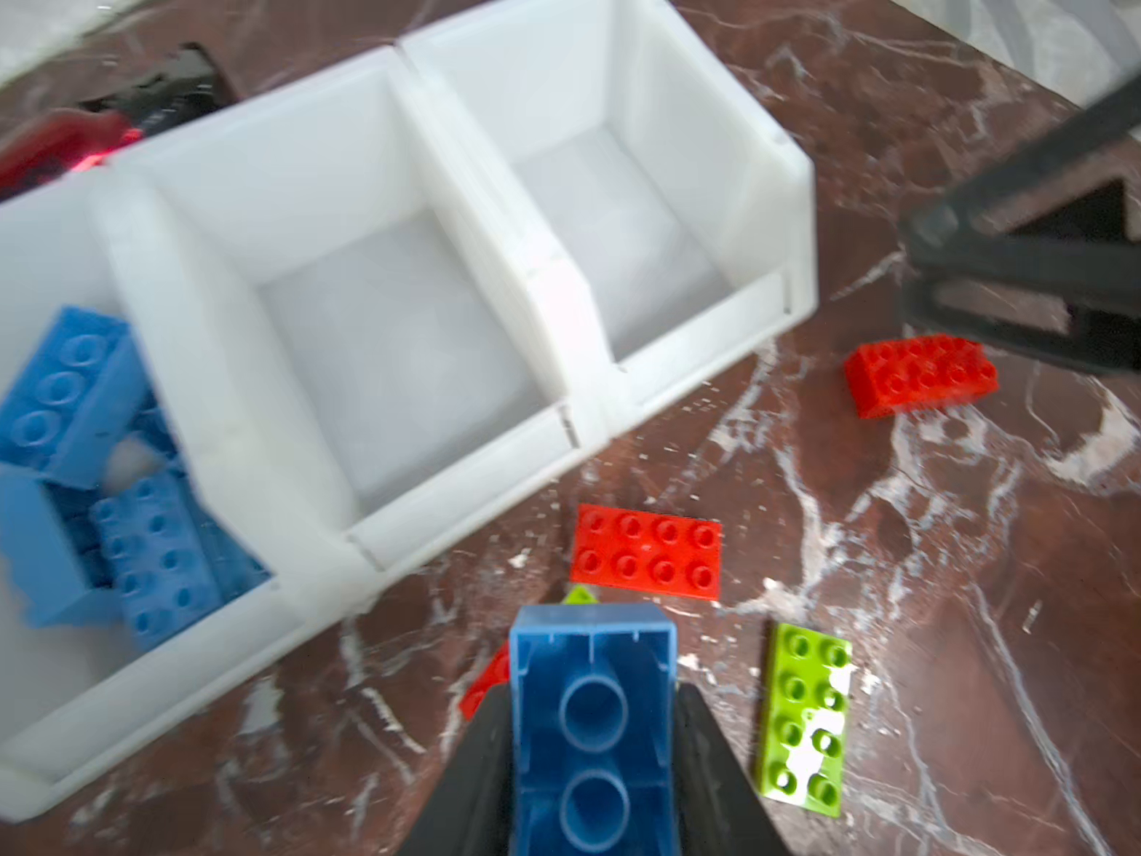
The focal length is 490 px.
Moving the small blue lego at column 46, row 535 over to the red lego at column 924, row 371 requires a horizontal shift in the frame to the right.
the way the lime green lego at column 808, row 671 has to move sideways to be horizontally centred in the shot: left.
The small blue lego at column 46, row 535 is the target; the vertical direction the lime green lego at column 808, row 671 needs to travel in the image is up.
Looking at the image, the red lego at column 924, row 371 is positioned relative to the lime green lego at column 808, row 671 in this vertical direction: up.
